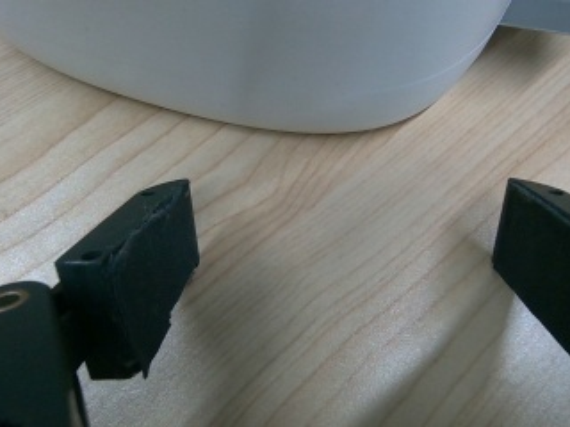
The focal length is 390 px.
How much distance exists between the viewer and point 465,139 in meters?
0.115

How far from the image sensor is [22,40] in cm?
12.0

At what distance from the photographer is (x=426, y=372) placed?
89 mm

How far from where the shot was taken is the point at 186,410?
0.296 ft

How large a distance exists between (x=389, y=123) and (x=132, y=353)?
8.9cm

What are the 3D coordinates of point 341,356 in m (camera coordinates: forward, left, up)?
(0.092, -0.014, -0.035)

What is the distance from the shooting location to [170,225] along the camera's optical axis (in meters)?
0.080

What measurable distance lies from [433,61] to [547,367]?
8.0 cm

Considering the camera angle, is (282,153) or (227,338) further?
(282,153)

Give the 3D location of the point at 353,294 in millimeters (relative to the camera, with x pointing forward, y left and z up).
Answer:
(98, -18, -21)

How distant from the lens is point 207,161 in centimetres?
11.7

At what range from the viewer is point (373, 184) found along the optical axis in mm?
111

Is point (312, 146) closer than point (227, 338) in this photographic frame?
No

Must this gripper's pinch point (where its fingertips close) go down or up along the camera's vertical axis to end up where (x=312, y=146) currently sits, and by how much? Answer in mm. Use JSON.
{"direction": "up", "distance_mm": 22}

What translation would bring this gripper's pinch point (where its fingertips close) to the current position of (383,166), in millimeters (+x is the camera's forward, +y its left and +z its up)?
(3, -9, 16)

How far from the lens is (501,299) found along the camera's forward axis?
0.095 m

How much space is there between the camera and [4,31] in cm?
12.0

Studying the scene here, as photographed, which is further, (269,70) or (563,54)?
(563,54)

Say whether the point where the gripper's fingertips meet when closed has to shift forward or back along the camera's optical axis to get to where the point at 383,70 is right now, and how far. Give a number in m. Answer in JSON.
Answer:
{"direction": "back", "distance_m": 0.018}

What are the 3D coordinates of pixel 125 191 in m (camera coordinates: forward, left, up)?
(0.115, 0.045, 0.006)

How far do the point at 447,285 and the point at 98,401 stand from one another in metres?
0.088

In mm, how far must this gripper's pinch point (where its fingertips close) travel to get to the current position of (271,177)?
27

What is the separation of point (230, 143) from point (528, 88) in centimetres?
10.0

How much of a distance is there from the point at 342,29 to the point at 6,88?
114mm

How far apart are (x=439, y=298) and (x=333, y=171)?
46 millimetres
